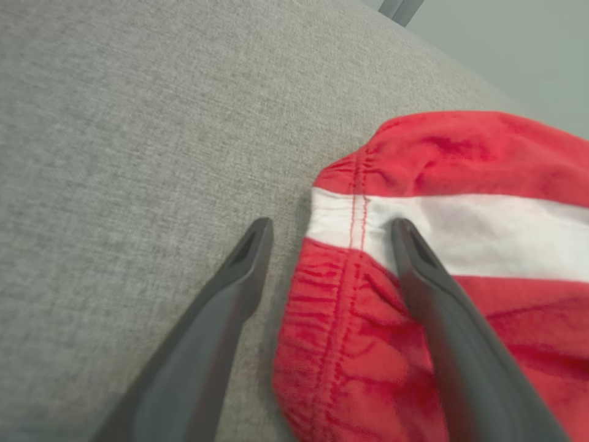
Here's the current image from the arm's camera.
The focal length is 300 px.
Between the surface at column 416, row 190 and the surface at column 73, row 279, the one closer to the camera is the surface at column 73, row 279.
Looking through the camera, the surface at column 588, row 31 is about 49.2 centimetres away.
In this photo, of the surface at column 271, row 111 and the surface at column 118, row 183, the more distant one is the surface at column 271, row 111.
The estimated depth of the surface at column 304, row 359 from the camera is 8.1 centimetres.
The z-distance from the camera to the surface at column 384, row 325 is 8.6 centimetres.
The vector from the surface at column 271, row 111 to the surface at column 384, row 325 has a length of 9.5 centimetres.
